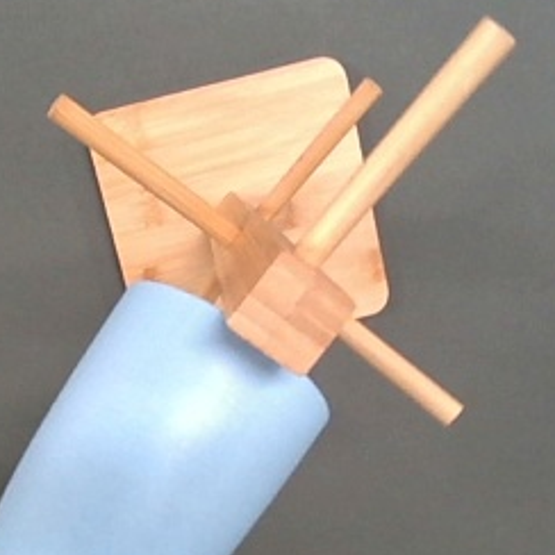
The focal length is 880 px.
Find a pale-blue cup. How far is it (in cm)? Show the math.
Position in the image: (178, 428)
Edge pixels: (44, 420), (232, 552)
Apparent size = √((232 - 44)² + (552 - 420)²) = 230 px
Physical size ≈ 6.9 cm
Depth = focal length · physical size / apparent size = 880 · 6.9 / 230 = 26.4 cm
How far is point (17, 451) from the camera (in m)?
0.593
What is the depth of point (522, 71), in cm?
54.3
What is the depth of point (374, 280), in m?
0.564
